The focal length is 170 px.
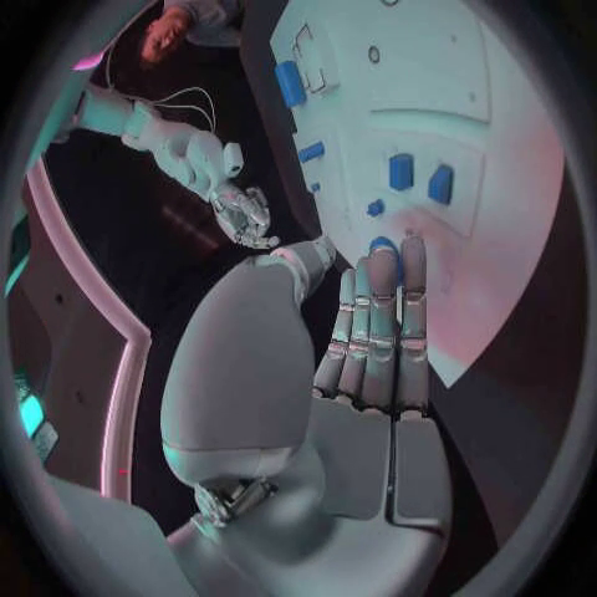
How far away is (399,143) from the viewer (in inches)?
4.06

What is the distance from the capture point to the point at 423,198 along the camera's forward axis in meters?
0.107

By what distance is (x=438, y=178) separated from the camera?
78mm

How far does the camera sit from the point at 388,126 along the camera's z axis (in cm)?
10.5

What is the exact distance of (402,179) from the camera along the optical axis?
10.7 cm
